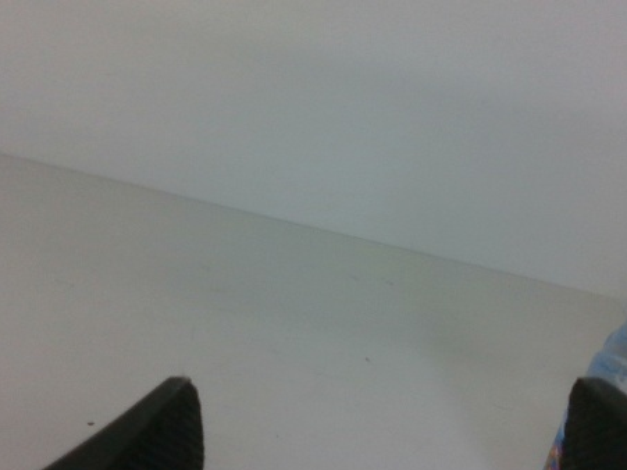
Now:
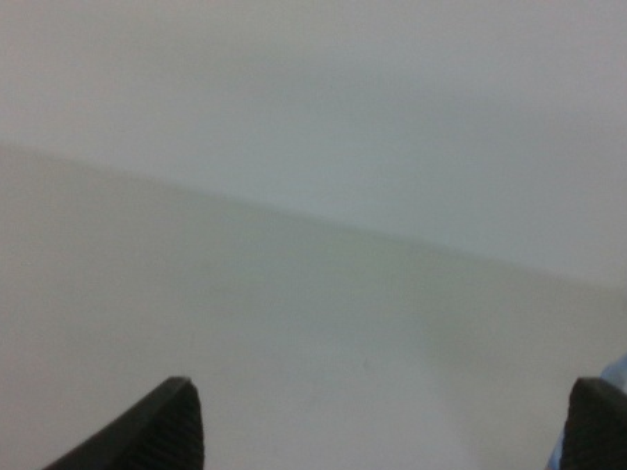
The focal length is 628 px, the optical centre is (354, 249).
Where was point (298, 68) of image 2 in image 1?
[295, 84]
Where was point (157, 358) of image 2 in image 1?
[156, 352]
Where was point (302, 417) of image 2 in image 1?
[303, 409]
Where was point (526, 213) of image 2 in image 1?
[519, 225]
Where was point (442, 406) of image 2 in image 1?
[444, 401]
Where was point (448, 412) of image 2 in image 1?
[450, 407]
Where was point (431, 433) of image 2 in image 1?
[434, 425]
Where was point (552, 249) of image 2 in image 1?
[545, 262]
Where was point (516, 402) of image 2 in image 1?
[517, 399]
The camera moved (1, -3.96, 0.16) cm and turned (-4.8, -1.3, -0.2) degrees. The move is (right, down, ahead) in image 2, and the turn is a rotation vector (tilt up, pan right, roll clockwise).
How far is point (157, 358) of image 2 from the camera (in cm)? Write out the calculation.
Match in image 1: (156, 352)
Lens distortion: small
Corrected for the turn = (156, 352) rotated by (4.8, 1.3, 0.2) degrees = (173, 297)
Disparity in y = 297 - 358 = -61 px
Pixels from centre = 297 - 249 = 48 px
Depth = (focal length * move down - pixels from centre * move ahead) / disparity = (628 * (-3.96) - 48 * 0.16) / (-61) = (-2486.88 - 7.68) / (-61) = -2494.56 / (-61) = 40.9 cm
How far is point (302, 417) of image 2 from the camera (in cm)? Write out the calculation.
Match in image 1: (303, 409)
Lens distortion: small
Corrected for the turn = (303, 409) rotated by (4.8, 1.3, 0.2) degrees = (318, 354)
Disparity in y = 354 - 417 = -63 px
Pixels from centre = 354 - 249 = 105 px
Depth = (focal length * move down - pixels from centre * move ahead) / disparity = (628 * (-3.96) - 105 * 0.16) / (-63) = (-2486.88 - 16.8) / (-63) = -2503.68 / (-63) = 39.7 cm
